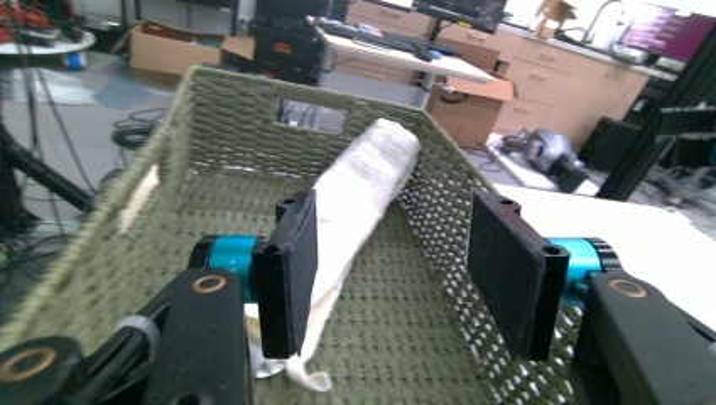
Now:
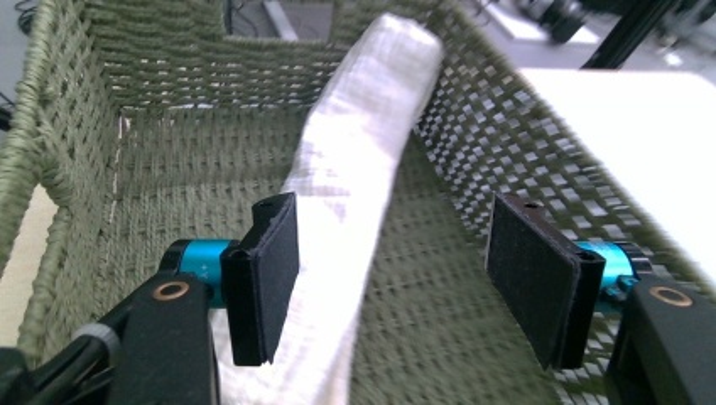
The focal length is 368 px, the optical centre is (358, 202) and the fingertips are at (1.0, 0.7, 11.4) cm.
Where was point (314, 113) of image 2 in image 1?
[324, 175]
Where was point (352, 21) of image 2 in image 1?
[358, 121]
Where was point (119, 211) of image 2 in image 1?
[177, 219]
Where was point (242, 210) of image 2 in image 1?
[262, 231]
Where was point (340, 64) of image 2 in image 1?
[347, 147]
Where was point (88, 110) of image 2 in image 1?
[179, 151]
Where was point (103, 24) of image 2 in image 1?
[202, 105]
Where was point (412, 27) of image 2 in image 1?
[398, 126]
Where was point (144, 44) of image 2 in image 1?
[222, 121]
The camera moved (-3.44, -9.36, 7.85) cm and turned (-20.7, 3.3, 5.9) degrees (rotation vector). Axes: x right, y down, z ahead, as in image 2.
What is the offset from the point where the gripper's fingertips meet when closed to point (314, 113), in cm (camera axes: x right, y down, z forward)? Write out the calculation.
Same point in image 1: (324, 175)
Lens distortion: small
Corrected for the turn = (324, 175) rotated by (20.7, -3.3, -5.9) degrees = (288, 36)
Parallax in y = 36 − 113 = -77 px
Pixels from centre = 36 − 202 = -166 px
Depth = (focal length × move down − pixels from centre × move ahead) ÷ parallax = (368 × (-9.36) − (-166) × 7.85) ÷ (-77) = (-3444.48 − (-1303.1)) ÷ (-77) = -2141.38 ÷ (-77) = 27.8 cm
Right of the camera = (x − centre x) × depth ÷ focal length = (314 − 358) × 27.8 ÷ 368 = -3.3 cm
Down from the camera = (y − centre y) × depth ÷ focal length = (113 − 202) × 27.8 ÷ 368 = -6.7 cm
From the fingertips = (right, down, depth) − fingertips = (-3.3, -6.7, 27.8) − (1.0, 0.7, 11.4) = (-4.3, -7.4, 16.4) cm
Between the fingers? no
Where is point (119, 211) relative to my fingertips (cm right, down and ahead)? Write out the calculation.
Same point in image 1: (177, 219)
Lens distortion: small
Corrected for the turn = (177, 219) rotated by (20.7, -3.3, -5.9) degrees = (137, 102)
Parallax in y = 102 − 211 = -109 px
Pixels from centre = 102 − 202 = -100 px
Depth = (focal length × move down − pixels from centre × move ahead) ÷ parallax = (368 × (-9.36) − (-100) × 7.85) ÷ (-109) = (-3444.48 − (-785)) ÷ (-109) = -2659.48 ÷ (-109) = 24.4 cm
Right of the camera ≈ -16.0 cm
Down from the camera ≈ 0.6 cm
From the fingertips = (right, down, depth) − fingertips = (-16.0, 0.6, 24.4) − (1.0, 0.7, 11.4) = (-17.0, -0.1, 13.0) cm
Between the fingers? no
